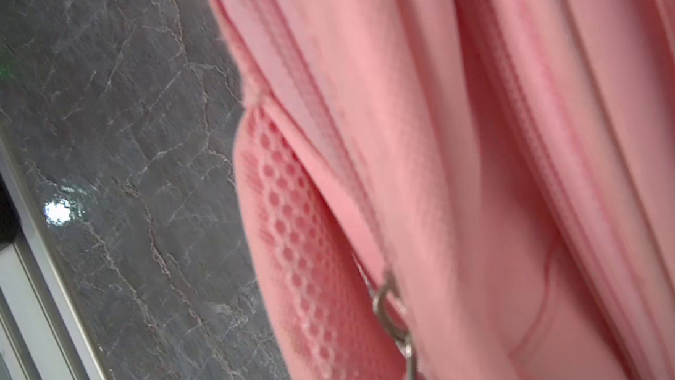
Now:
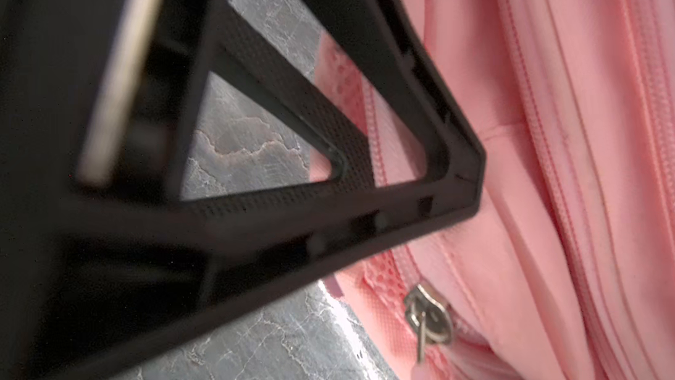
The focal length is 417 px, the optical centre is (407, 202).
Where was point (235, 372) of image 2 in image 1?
[174, 207]
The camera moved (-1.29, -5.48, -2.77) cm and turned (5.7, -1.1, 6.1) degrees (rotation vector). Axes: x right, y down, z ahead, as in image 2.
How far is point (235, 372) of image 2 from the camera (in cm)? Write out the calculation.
Same point in image 1: (174, 207)
Lens distortion: small, but non-square pixels can throw off triangulation
Estimated depth ≈ 23.8 cm
